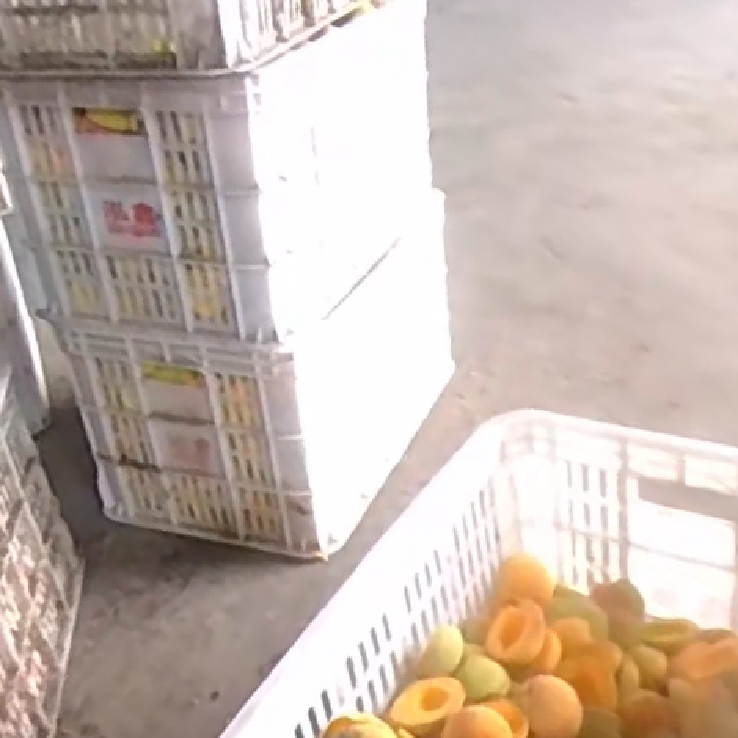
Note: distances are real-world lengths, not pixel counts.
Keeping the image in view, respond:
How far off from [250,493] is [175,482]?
0.348 feet

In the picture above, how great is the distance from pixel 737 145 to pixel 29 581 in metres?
1.477

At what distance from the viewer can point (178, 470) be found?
113.8 cm

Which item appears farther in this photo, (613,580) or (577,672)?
(613,580)

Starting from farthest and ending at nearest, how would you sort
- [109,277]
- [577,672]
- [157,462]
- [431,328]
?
[431,328] → [157,462] → [109,277] → [577,672]

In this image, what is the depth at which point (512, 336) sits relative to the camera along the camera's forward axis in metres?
1.724

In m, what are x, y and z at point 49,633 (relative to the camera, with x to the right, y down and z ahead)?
(-0.333, 0.276, 0.997)

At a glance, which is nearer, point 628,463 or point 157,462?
point 628,463

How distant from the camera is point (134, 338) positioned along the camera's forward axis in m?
1.062

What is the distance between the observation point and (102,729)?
1027 millimetres

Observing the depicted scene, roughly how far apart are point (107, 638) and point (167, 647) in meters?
0.067

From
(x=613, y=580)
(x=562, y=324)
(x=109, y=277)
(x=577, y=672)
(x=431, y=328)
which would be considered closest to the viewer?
(x=577, y=672)

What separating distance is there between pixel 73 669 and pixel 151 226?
0.483 metres

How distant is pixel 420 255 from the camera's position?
1222 mm

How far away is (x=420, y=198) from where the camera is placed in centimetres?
121.1

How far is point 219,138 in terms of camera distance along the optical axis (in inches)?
34.74

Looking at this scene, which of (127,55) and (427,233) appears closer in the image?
(127,55)

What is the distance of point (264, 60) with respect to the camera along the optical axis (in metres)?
0.873

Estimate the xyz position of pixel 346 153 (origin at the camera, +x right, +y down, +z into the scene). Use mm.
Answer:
(-24, -233, 1039)

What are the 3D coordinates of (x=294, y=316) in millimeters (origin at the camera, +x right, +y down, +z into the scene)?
(-78, -55, 1007)

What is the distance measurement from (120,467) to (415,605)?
56.1cm

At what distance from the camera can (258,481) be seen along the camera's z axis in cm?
108.1

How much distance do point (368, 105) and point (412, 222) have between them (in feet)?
0.564
